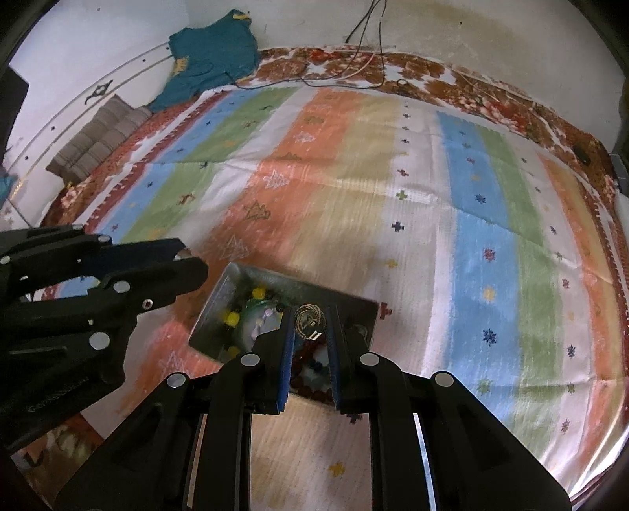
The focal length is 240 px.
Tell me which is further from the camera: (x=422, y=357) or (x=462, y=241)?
(x=462, y=241)

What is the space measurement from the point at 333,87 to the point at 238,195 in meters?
0.460

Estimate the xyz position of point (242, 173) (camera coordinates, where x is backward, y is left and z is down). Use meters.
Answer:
(-0.368, 0.116, -0.137)

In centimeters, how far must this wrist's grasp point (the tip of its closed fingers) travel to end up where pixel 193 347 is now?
11.1

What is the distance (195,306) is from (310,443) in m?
0.189

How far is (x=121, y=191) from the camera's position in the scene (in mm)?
390

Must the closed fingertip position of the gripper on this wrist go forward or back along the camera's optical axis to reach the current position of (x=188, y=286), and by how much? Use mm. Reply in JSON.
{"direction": "back", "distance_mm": 27}

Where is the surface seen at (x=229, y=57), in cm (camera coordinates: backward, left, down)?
(-64.5, 31.9, -76.0)

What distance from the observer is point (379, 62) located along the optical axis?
626 millimetres

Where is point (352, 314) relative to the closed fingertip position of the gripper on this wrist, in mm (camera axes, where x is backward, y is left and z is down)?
(-83, -34, 15)

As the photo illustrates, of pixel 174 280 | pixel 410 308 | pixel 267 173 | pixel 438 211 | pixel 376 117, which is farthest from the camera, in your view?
pixel 376 117

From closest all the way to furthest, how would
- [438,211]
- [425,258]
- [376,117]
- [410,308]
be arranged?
[410,308], [425,258], [438,211], [376,117]

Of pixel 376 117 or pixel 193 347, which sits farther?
pixel 376 117

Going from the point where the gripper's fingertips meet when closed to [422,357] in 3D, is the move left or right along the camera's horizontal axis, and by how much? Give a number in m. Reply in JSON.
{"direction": "right", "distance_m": 0.107}

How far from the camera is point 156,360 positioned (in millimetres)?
210

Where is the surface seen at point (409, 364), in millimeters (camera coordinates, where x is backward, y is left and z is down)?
(-207, -94, 106)

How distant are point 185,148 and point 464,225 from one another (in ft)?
1.807

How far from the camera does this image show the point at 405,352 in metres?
0.216

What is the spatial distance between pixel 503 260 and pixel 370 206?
0.690ft

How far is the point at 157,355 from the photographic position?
21.2 centimetres

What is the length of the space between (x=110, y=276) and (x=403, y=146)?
46.1cm

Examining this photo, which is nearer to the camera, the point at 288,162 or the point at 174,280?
the point at 174,280

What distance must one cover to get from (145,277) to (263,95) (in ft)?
2.164

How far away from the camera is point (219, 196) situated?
345 millimetres

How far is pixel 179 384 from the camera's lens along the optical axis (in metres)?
0.061

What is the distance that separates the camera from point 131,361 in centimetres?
20.3

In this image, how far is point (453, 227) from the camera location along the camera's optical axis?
289 mm
